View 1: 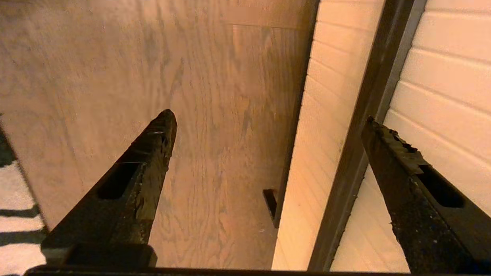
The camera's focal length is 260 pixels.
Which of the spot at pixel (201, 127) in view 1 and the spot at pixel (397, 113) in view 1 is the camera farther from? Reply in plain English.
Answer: My answer is the spot at pixel (201, 127) in view 1.
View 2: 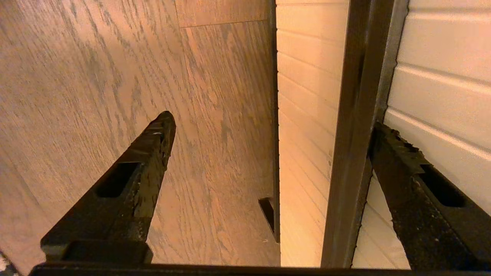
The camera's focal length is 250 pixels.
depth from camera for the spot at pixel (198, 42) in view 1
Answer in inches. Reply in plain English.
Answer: Close to 16.0 in.
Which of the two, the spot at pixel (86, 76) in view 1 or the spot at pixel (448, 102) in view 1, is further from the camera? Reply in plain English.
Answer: The spot at pixel (86, 76) in view 1.
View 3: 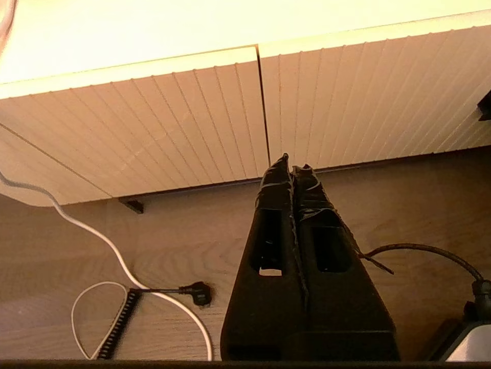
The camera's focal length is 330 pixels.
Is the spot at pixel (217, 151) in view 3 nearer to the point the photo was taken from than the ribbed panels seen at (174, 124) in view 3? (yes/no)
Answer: No
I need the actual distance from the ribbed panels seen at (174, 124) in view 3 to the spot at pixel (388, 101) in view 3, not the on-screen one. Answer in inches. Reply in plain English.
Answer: Estimated: 11.5 in.
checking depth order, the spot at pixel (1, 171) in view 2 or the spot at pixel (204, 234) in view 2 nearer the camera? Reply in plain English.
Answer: The spot at pixel (1, 171) in view 2, it seems.
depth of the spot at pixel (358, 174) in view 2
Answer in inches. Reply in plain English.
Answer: I'd estimate 5.5 in.
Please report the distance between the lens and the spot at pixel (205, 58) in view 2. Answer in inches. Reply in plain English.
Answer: I'd say 14.2 in.
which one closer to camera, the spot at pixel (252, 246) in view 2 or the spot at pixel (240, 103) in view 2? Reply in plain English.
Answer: The spot at pixel (240, 103) in view 2 is closest.
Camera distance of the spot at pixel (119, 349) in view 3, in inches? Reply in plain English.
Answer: 32.3 in from the camera.
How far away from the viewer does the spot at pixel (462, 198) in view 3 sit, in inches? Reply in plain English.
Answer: Its depth is about 30.9 in.
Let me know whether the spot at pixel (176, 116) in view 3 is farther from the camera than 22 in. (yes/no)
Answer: No
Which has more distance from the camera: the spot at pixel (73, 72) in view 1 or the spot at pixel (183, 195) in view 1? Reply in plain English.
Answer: The spot at pixel (183, 195) in view 1 is the more distant one.
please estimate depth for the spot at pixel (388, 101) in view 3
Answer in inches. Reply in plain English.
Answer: 17.5 in.
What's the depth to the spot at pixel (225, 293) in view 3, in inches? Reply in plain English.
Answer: Approximately 33.4 in.
